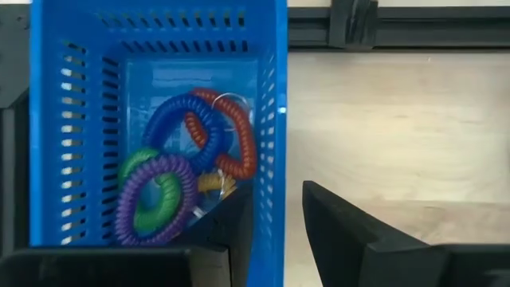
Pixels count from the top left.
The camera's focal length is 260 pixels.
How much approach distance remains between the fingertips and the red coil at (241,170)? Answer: 4.0 cm.
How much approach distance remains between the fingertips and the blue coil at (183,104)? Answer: 5.8 cm.
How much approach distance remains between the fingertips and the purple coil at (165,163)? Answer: 3.8 cm.
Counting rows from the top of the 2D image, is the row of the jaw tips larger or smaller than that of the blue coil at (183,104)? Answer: The row number is larger for the jaw tips.
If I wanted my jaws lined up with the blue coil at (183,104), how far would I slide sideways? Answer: Roughly 5.4 cm left.
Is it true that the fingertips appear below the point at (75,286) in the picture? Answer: No.
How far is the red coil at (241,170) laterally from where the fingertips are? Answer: 1.9 cm left, approximately.
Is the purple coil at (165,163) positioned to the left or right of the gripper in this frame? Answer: Left, I think.
